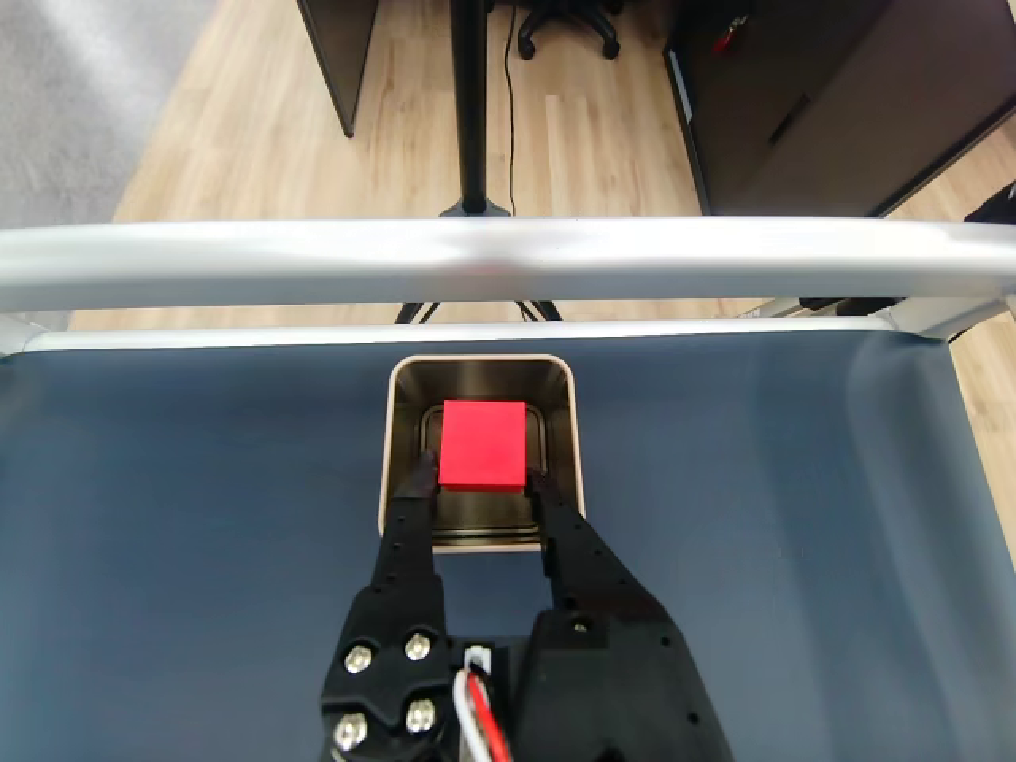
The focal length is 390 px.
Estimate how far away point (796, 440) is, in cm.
23.8
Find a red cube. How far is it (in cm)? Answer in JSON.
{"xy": [484, 443], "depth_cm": 15.0}
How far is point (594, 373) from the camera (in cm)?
24.4
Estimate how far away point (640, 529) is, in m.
0.220
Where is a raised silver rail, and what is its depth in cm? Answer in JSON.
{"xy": [508, 259], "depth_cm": 16.8}
